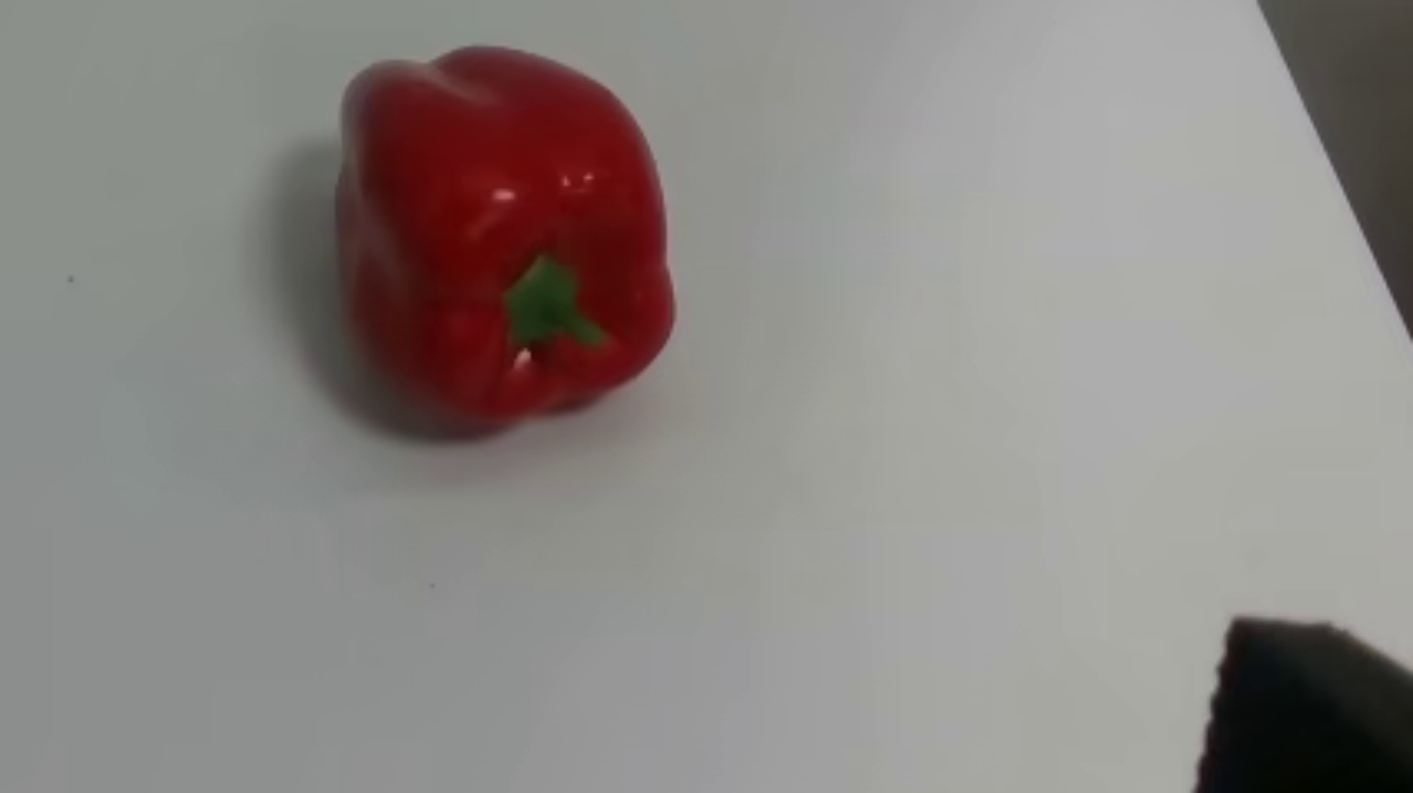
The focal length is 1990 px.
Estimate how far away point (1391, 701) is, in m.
0.10
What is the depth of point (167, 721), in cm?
40.5
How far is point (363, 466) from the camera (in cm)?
44.7
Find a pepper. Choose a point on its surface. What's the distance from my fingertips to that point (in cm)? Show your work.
Where the fingertips would meet: at (494, 791), depth: about 12.0 cm
Pepper: at (502, 217), depth: about 42.3 cm
Ahead = object depth - fingertip depth = 42.3 - 12.0 = 30.3 cm
Right of the fingertips: about 1.4 cm
Down from the fingertips: about -4.4 cm
Straight-line distance = sqrt(ahead^2 + right^2 + down^2) = sqrt(30.3^2 + 1.4^2 + (-4.4)^2) = 30.6 cm
